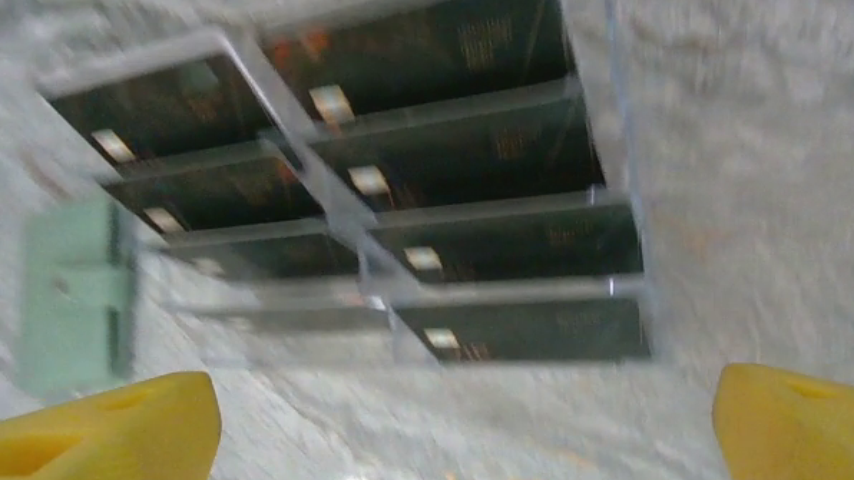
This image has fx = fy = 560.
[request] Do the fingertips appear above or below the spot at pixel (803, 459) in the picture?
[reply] Above.
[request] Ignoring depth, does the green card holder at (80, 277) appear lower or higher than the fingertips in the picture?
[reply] Higher.
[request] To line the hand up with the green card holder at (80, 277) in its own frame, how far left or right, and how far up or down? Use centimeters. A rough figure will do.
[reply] 21 centimeters left, 10 centimeters down.
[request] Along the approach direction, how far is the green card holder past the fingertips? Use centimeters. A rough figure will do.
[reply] 19 centimeters.
